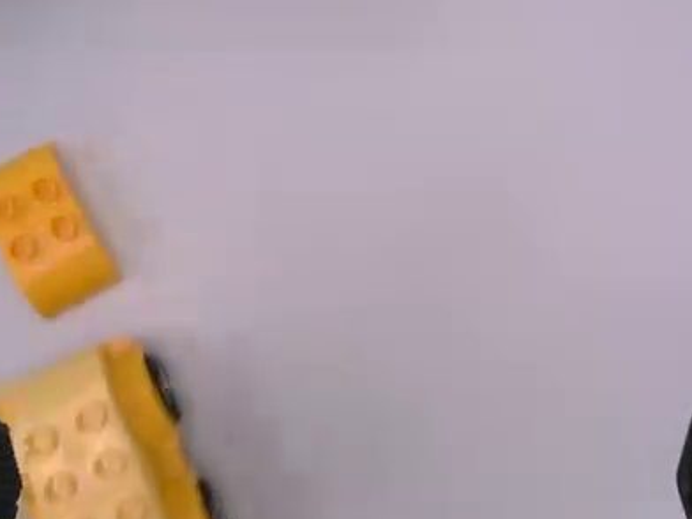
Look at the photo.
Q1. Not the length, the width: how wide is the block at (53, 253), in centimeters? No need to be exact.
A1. The estimated width of the block at (53, 253) is 3 cm.

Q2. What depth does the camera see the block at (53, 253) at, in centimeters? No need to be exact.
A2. The camera sees the block at (53, 253) at a depth of 24 cm.

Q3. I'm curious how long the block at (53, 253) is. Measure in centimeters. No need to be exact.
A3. The overall length of the block at (53, 253) works out to 5 cm.

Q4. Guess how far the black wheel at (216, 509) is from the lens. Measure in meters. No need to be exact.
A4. Measured from the camera, the black wheel at (216, 509) is 0.23 m away.

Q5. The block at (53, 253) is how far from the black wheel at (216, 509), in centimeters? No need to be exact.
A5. Between the black wheel at (216, 509) and the block at (53, 253), the distance is 10 cm.

